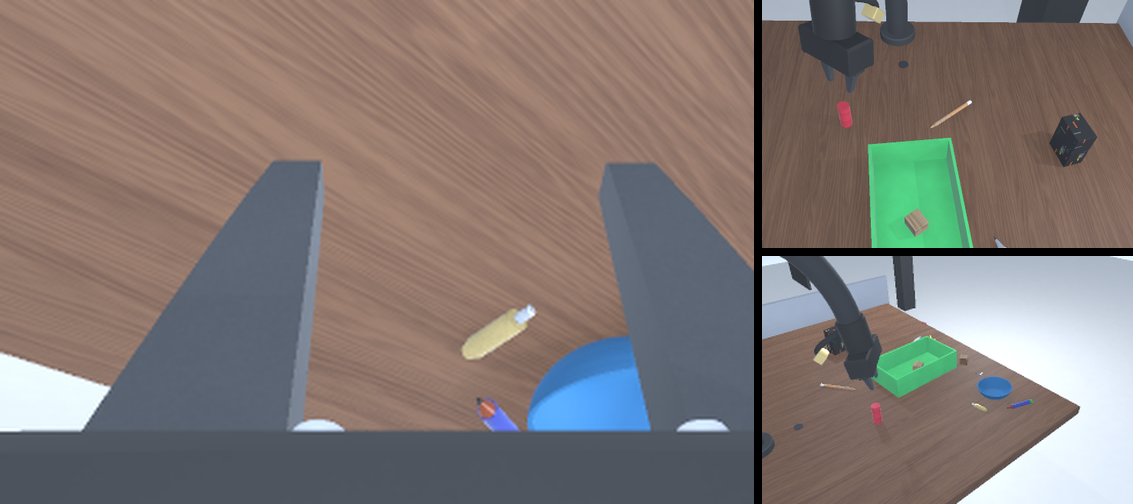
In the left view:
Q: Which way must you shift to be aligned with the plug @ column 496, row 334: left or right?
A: right
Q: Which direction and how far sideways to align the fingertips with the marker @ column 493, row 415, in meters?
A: right 0.039 meters
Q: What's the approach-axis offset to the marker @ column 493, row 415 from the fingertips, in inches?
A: roughly 6.8 inches
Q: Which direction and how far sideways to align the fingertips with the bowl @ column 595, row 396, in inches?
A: right 3.9 inches
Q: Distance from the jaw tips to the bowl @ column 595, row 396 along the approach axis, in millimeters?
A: roughly 179 millimeters
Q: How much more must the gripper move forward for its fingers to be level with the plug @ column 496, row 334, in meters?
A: roughly 0.159 meters
